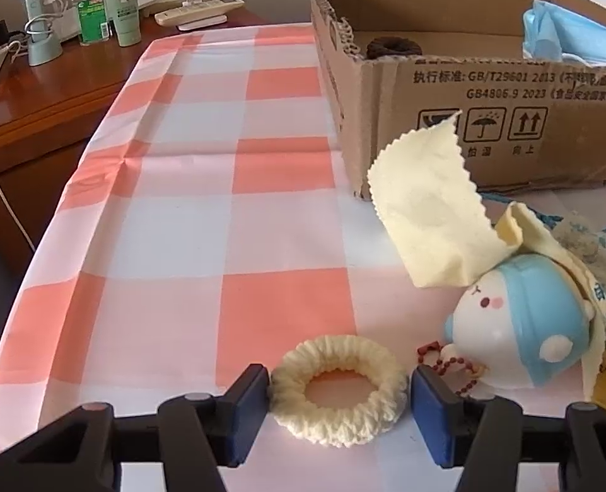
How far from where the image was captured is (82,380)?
168 millimetres

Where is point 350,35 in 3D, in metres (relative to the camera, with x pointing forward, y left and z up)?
(0.206, -0.021, 0.100)

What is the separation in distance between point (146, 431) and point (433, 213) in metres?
0.113

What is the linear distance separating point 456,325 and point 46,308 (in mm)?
176

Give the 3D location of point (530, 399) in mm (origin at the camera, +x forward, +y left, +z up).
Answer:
(152, -83, -56)

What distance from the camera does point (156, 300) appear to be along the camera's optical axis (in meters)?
0.197

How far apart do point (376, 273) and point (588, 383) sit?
4.02 inches

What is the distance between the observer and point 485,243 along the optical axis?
5.46 inches

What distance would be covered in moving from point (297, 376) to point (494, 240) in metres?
0.076

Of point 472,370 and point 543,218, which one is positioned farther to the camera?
point 543,218

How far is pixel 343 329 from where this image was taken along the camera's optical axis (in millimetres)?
184

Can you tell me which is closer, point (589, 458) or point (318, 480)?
point (589, 458)

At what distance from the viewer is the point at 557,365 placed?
0.435ft

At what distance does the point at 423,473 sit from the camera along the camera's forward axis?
0.452ft

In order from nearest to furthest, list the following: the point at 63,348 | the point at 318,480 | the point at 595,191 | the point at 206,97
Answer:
the point at 318,480 → the point at 63,348 → the point at 595,191 → the point at 206,97

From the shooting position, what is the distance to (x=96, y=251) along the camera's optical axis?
21.7cm

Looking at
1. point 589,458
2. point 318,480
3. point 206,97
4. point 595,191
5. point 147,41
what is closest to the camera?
point 589,458

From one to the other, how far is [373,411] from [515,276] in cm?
6.4

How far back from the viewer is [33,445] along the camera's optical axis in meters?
0.074

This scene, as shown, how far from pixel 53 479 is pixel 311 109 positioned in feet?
0.948

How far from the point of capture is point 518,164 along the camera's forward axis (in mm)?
227

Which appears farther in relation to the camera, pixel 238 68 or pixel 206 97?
pixel 238 68

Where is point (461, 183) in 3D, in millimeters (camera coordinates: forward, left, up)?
(134, -47, 19)
